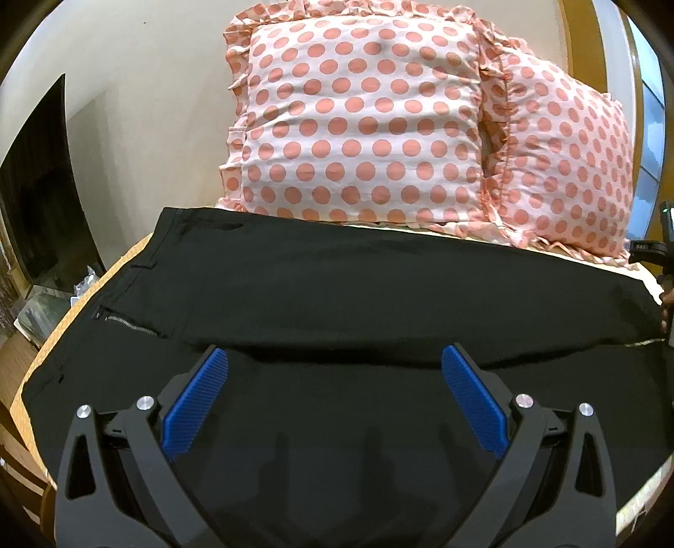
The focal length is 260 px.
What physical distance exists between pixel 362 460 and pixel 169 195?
0.70 meters

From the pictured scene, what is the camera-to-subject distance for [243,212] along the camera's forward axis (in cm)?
38.8

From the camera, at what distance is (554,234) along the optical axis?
333 mm

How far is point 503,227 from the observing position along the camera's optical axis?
1.139 ft

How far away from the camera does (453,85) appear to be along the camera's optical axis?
0.30 metres

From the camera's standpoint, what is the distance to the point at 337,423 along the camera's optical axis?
0.494 feet

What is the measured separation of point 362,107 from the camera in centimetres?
32.1

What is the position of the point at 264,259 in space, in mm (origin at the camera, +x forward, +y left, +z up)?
(289, 83, 17)

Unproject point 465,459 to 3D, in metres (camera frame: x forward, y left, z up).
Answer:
(0.119, -0.082, -0.118)

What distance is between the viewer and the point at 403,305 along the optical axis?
221 millimetres

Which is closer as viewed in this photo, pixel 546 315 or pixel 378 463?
pixel 378 463

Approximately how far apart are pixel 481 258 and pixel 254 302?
0.856ft

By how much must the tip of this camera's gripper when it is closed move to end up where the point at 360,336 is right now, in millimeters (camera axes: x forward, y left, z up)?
(57, -18, -11)

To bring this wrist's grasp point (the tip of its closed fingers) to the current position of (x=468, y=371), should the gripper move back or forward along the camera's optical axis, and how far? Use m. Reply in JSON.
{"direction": "back", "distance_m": 0.046}

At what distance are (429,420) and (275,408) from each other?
105mm

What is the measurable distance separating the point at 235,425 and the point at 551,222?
51.2 cm

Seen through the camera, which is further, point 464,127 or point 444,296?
point 464,127

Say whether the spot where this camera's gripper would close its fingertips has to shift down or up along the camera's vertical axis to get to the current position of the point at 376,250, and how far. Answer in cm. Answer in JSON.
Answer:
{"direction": "up", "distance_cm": 6.5}

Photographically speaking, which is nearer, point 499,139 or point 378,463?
point 378,463

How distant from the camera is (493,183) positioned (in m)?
0.39

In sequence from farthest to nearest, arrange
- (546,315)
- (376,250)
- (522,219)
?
(522,219)
(376,250)
(546,315)

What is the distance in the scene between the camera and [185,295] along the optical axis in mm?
238

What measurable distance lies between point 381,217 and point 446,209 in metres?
0.10

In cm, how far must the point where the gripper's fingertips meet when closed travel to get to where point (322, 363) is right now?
6.8

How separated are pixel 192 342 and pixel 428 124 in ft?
1.33

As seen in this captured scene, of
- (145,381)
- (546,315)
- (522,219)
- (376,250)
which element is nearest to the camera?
(145,381)

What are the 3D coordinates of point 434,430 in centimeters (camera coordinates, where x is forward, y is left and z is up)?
(14.1, -6.5, -10.4)
